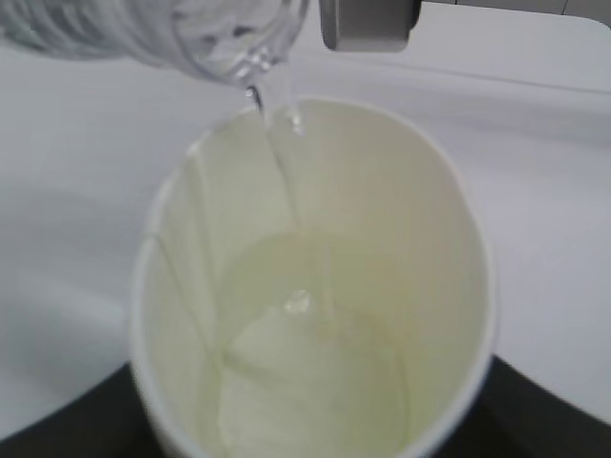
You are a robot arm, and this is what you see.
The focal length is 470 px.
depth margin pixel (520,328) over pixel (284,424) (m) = 0.032
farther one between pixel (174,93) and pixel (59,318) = pixel (174,93)
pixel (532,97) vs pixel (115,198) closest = pixel (115,198)
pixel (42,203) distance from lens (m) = 0.275
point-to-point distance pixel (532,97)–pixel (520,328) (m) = 0.222
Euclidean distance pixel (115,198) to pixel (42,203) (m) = 0.041
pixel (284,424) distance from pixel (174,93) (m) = 0.276
